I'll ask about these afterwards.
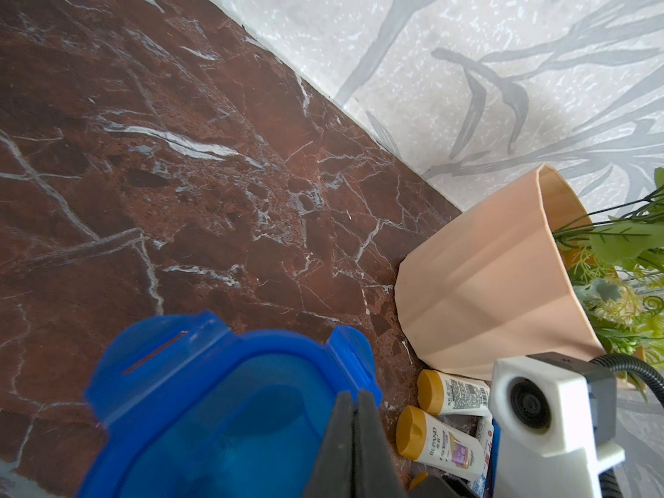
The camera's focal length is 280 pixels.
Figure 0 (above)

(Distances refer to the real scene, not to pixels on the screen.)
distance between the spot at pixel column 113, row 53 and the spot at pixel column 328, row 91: 26 centimetres
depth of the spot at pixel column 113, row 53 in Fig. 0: 25 centimetres
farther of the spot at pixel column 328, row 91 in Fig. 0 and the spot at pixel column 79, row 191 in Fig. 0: the spot at pixel column 328, row 91 in Fig. 0
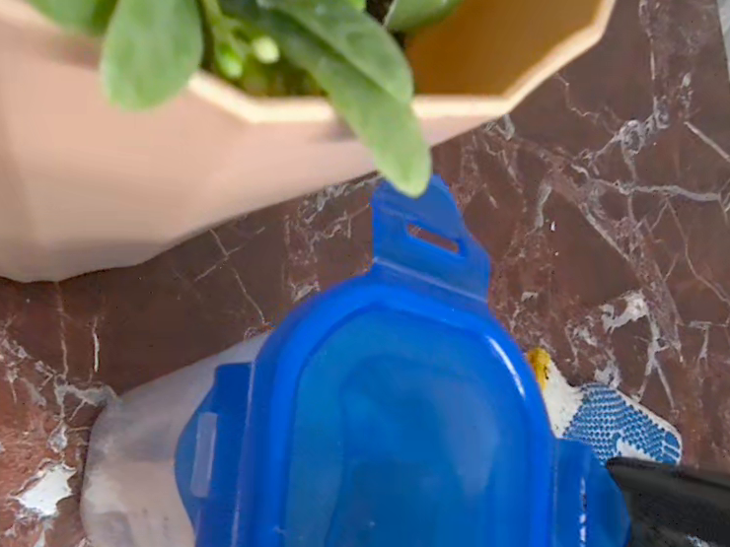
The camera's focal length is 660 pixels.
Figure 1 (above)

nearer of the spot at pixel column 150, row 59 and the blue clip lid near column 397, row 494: the spot at pixel column 150, row 59
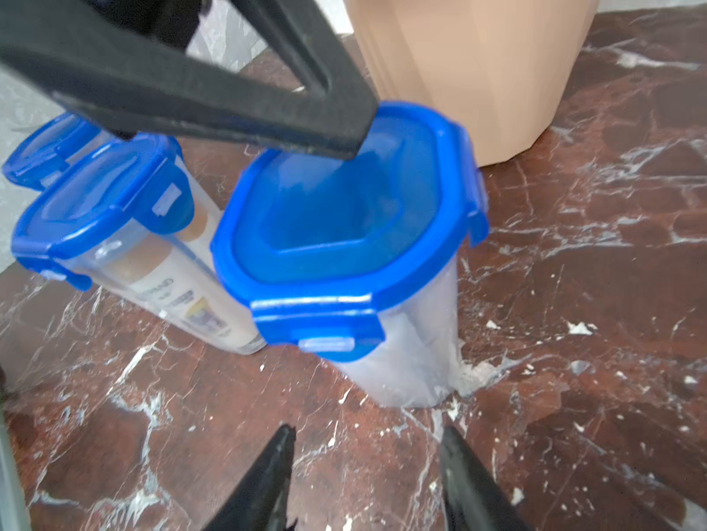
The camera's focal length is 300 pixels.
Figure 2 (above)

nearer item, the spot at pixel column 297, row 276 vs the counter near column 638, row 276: the spot at pixel column 297, row 276
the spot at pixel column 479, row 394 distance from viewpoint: 18 centimetres
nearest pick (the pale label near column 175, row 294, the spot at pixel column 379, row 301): the spot at pixel column 379, row 301
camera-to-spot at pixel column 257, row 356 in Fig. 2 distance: 25 centimetres
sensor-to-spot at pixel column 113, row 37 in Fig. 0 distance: 26 centimetres
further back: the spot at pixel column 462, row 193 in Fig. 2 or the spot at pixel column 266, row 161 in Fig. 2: the spot at pixel column 266, row 161 in Fig. 2
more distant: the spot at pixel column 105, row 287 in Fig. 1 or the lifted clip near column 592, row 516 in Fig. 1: the spot at pixel column 105, row 287 in Fig. 1
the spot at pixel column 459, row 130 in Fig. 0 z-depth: 44 centimetres
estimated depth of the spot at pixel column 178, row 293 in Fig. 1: 27 centimetres
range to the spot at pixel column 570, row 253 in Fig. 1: 44 centimetres
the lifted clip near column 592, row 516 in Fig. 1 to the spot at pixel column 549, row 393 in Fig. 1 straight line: 22 centimetres
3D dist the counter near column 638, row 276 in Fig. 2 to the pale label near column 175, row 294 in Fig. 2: 30 centimetres
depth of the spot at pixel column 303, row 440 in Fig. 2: 20 centimetres
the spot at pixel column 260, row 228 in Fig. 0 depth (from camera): 27 centimetres
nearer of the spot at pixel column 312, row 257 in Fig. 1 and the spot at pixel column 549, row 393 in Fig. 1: the spot at pixel column 312, row 257 in Fig. 1
